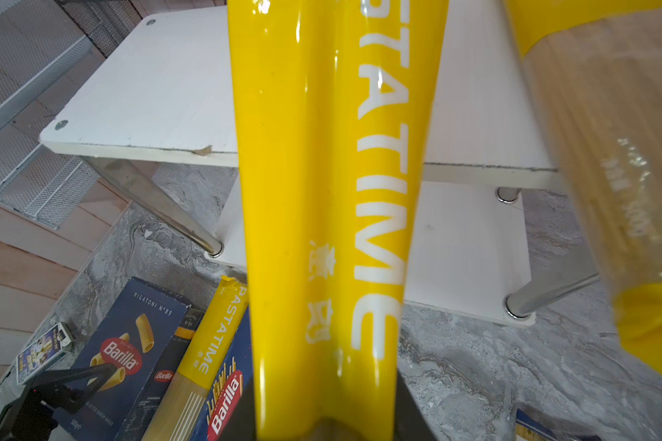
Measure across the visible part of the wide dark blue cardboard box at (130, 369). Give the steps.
Physical size ~ 14.8 cm
Edge pixels: (84, 346), (166, 387)
Apparent size = sqrt((166 - 84)**2 + (387 - 346)**2) = 92 px
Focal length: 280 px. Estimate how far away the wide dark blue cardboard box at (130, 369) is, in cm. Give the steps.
Distance from the camera = focal length * physical size / apparent size = 280 * 14.8 / 92 = 45.0 cm
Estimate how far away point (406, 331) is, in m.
0.422
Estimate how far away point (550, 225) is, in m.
0.454
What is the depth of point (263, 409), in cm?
6.1
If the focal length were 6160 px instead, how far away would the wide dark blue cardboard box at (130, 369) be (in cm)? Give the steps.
Distance from the camera = focal length * physical size / apparent size = 6160 * 14.8 / 92 = 991.0 cm
